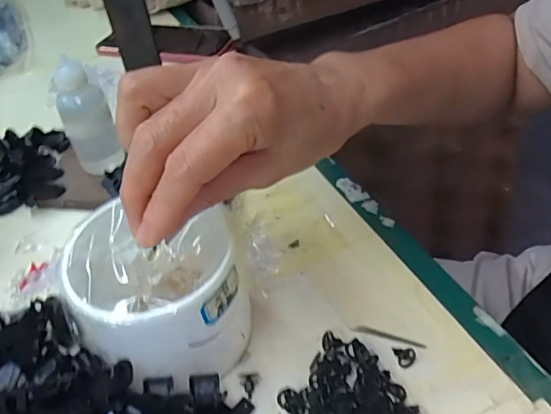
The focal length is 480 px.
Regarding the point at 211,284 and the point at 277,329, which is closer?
the point at 211,284

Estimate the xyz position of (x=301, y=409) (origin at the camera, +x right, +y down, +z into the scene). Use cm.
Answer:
(1.2, 9.8, 24.2)

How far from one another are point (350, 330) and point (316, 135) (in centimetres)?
11.9

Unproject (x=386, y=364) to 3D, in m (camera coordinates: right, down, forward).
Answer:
(0.058, 0.082, 0.259)

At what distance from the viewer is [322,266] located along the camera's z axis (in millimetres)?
307

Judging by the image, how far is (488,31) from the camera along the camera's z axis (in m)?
0.340

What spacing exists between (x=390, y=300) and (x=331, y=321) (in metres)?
0.038

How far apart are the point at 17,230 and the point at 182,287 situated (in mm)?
198

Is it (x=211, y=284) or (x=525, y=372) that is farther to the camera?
(x=525, y=372)

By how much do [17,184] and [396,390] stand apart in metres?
0.303

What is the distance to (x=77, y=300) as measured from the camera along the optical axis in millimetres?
216

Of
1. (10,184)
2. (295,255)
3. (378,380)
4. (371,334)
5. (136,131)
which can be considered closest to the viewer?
(136,131)

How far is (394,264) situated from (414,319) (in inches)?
1.53

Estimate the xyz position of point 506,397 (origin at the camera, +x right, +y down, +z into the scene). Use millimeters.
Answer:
(112, 92, 243)

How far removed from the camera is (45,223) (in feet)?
1.163

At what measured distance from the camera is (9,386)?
0.792ft

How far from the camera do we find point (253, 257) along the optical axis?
1.021 ft

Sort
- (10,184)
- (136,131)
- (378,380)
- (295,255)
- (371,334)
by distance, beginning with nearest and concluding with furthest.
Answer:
(136,131) → (378,380) → (371,334) → (295,255) → (10,184)

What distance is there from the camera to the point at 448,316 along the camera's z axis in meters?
0.276

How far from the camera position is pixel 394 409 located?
0.238 metres

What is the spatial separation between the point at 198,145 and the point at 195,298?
0.068m

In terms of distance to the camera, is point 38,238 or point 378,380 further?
point 38,238

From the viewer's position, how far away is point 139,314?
0.207 meters
